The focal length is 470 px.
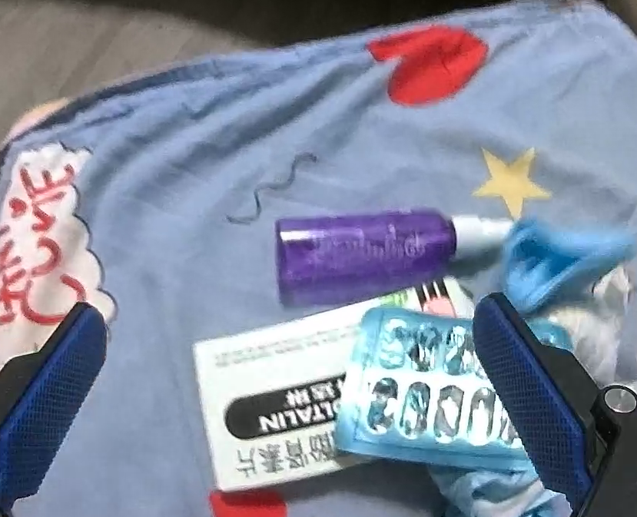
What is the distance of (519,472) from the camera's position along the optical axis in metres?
0.163

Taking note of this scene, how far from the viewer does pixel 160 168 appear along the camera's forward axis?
0.256 meters

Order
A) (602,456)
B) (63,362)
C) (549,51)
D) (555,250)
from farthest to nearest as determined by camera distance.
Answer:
(549,51), (555,250), (63,362), (602,456)

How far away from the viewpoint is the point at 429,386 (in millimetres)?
186

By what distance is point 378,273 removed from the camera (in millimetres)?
228

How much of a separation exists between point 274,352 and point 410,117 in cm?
16.7

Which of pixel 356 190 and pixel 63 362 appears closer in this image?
pixel 63 362

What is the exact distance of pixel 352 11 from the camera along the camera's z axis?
0.643 meters

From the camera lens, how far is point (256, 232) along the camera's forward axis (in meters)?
0.254

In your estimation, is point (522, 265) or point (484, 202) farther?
point (484, 202)

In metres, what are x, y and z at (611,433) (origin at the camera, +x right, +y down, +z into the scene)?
(0.050, 0.033, 0.067)

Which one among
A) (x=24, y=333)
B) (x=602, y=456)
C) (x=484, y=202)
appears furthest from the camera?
(x=484, y=202)

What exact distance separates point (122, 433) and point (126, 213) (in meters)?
0.120

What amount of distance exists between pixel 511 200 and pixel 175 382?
0.212 meters

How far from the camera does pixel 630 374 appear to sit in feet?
0.739

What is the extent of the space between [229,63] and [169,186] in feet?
0.308

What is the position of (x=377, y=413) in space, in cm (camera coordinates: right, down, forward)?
(2.4, 6.2, 18.1)

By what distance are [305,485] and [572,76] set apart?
1.063 ft

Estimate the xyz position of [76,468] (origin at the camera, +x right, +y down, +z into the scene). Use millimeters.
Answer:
(-116, 110, 197)

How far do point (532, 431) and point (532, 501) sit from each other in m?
0.113

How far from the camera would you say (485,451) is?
167 millimetres

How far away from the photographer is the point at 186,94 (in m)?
0.269

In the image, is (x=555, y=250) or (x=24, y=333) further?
(x=24, y=333)
